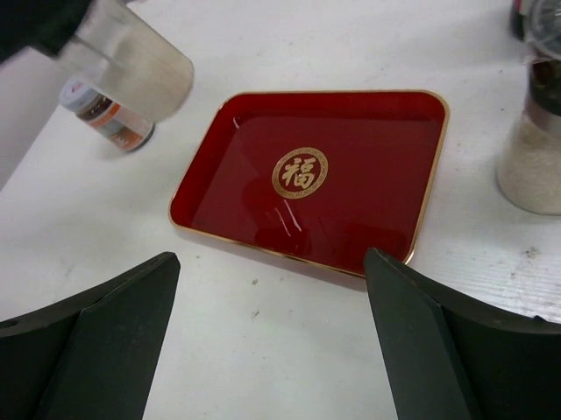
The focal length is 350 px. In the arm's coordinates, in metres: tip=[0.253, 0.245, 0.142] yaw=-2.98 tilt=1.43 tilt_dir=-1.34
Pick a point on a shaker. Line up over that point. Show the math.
Shaker: at (535, 149)
Going straight down, the gripper lands at: (347, 321)
Offset right in the picture ≈ 0.130 m
Offset up in the picture ≈ 0.067 m
Picture right, in the arm's axes = (cos(yaw), sin(yaw)) = (cos(-2.98), sin(-2.98)) = (-0.987, -0.161)
Picture up, in the arm's axes = (-sin(yaw), cos(yaw)) = (0.161, -0.987)
Move = offset right · picture right + offset up · picture up = 0.130 · (-0.987, -0.161) + 0.067 · (0.161, -0.987) = (-0.118, -0.087) m
Goal = tip + move = (0.253, 0.245) + (-0.118, -0.087) = (0.135, 0.158) m
Distance to move = √((-0.118)² + (-0.087)²) = 0.147 m
Already lined up (within 0.02 m)? 0.147 ≥ 0.02, so no
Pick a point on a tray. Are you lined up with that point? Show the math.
Tray: at (237, 166)
Going straight down, the gripper lands at: (347, 321)
Offset right in the picture ≈ -0.097 m
Offset up in the picture ≈ 0.167 m
Picture right, in the arm's axes = (cos(yaw), sin(yaw)) = (cos(-2.98), sin(-2.98)) = (-0.987, -0.161)
Picture up, in the arm's axes = (-sin(yaw), cos(yaw)) = (0.161, -0.987)
Move = offset right · picture right + offset up · picture up = -0.097 · (-0.987, -0.161) + 0.167 · (0.161, -0.987) = (0.123, -0.149) m
Goal = tip + move = (0.253, 0.245) + (0.123, -0.149) = (0.376, 0.096) m
Distance to move = √(0.123² + (-0.149)²) = 0.193 m
Lined up (within 0.02 m)? 0.193 ≥ 0.02, so no
